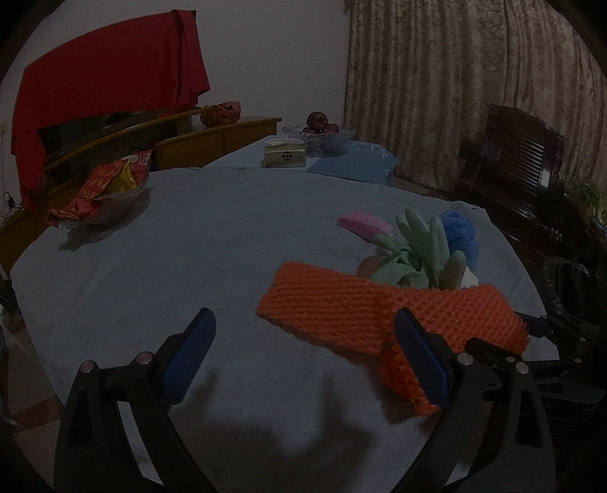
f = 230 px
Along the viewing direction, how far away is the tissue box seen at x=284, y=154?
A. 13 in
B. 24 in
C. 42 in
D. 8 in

B

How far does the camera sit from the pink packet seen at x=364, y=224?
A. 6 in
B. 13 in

B

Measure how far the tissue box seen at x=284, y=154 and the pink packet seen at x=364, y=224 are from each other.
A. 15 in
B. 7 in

A

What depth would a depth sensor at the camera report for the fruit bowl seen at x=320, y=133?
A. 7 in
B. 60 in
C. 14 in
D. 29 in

D

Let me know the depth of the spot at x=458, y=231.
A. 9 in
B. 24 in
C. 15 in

A

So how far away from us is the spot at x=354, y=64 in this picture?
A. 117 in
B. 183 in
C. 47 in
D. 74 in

D

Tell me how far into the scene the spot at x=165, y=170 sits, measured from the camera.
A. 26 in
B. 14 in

A

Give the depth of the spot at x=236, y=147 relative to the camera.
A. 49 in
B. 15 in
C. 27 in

A

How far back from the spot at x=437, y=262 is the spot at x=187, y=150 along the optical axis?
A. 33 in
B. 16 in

A

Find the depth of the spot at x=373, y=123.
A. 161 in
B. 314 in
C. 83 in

C

